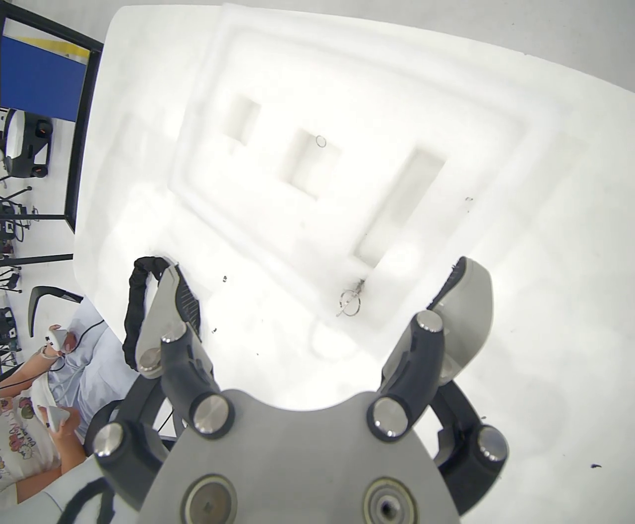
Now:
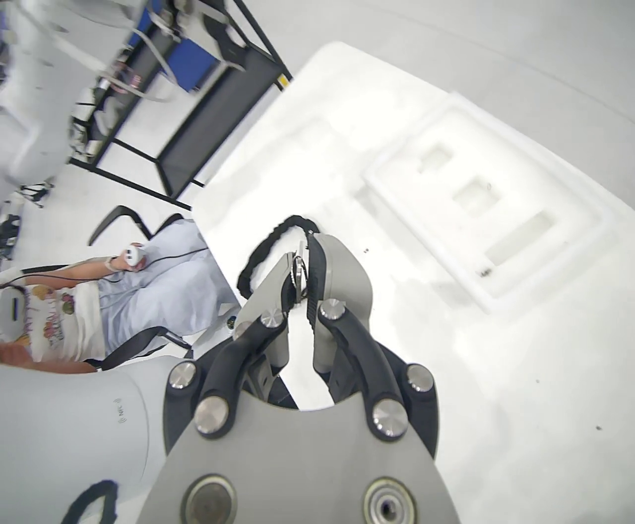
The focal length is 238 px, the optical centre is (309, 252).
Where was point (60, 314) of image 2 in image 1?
[22, 422]
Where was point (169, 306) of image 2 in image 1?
[111, 378]
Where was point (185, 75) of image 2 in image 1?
[70, 105]
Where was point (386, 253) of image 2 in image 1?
[247, 279]
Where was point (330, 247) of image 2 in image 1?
moved
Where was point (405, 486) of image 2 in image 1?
on the gripper
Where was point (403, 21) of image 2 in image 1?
out of view
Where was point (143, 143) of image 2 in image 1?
hidden
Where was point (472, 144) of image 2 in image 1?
[279, 73]
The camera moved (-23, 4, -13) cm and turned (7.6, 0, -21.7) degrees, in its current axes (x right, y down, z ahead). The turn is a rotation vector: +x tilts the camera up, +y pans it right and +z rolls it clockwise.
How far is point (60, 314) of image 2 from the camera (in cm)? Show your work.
Match in image 1: (22, 422)
Lens distortion: too large to triangulate
Estimated depth ≈ 66.4 cm
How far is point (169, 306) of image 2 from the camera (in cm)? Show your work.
Match in image 1: (111, 378)
Lens distortion: too large to triangulate
Estimated depth ≈ 73.9 cm
